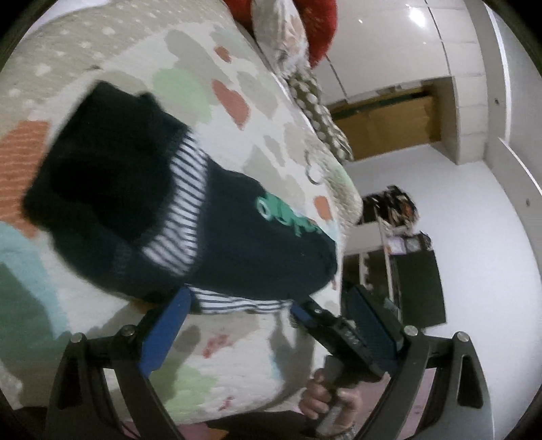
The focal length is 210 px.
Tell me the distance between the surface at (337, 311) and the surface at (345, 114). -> 2.754 meters.
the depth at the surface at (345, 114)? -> 2.435 meters.
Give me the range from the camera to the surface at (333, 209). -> 0.640 meters.
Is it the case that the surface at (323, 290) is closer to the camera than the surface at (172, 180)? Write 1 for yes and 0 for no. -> 0
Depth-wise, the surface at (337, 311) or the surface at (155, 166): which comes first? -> The surface at (155, 166).
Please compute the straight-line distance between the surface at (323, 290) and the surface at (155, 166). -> 0.426 meters.
